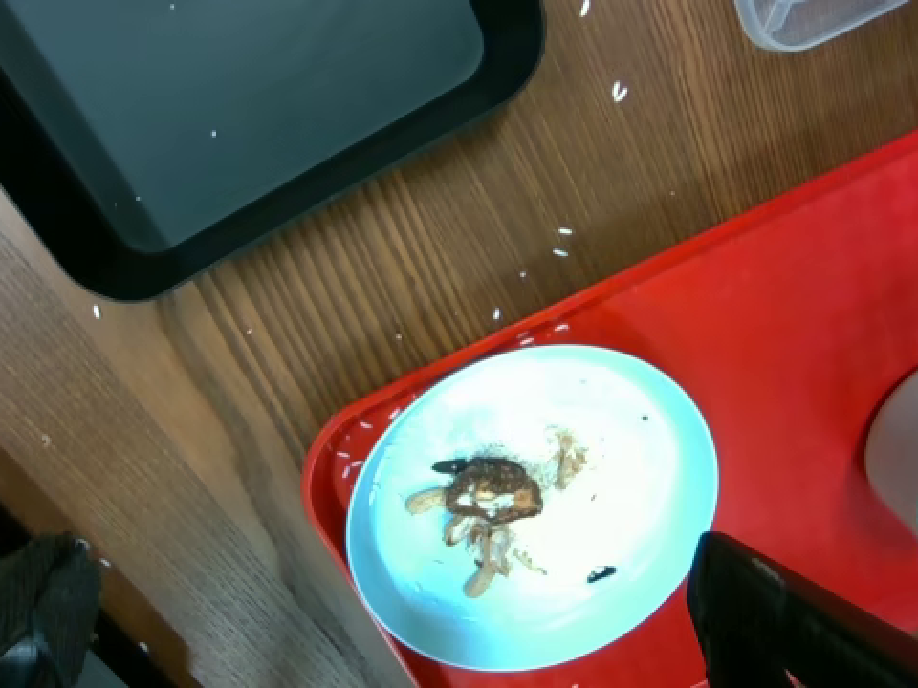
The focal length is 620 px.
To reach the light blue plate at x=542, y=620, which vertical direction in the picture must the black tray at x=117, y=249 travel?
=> Down.
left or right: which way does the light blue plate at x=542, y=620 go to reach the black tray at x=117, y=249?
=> Left.
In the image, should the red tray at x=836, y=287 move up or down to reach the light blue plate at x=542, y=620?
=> Down.
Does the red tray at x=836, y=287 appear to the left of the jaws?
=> No.
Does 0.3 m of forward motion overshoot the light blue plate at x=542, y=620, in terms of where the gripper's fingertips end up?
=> Yes.
